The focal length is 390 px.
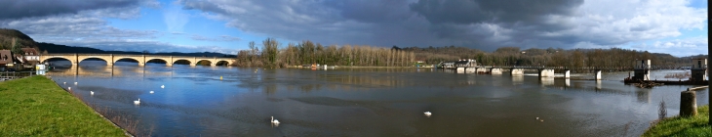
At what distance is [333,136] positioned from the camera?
14.5 meters

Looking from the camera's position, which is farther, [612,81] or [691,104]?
[612,81]

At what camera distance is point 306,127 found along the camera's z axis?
16047 millimetres

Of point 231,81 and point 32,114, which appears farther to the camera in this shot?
point 231,81

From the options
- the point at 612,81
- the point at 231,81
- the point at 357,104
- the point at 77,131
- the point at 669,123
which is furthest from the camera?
the point at 612,81

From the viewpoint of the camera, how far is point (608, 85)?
167 feet

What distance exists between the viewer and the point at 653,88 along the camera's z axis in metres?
45.0

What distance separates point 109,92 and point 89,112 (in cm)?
1702

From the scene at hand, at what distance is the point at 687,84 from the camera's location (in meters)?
51.4

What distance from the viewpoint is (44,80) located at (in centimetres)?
3322

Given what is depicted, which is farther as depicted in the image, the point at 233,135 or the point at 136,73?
the point at 136,73

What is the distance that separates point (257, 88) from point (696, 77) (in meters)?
60.2

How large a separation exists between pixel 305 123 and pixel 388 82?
3393 centimetres

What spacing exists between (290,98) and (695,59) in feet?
202

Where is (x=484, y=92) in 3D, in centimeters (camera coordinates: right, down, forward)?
(1225, 228, 3700)

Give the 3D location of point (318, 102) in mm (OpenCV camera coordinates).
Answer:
(-2461, 2205, 25391)

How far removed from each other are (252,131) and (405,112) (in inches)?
367

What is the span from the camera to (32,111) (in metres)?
13.2

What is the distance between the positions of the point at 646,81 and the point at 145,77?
6893 cm

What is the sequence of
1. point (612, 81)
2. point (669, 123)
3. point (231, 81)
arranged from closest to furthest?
1. point (669, 123)
2. point (231, 81)
3. point (612, 81)

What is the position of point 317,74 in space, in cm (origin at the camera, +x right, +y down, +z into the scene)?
(-737, 121, 7406)

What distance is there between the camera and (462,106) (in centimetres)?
2480

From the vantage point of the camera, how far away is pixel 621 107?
85.3 feet
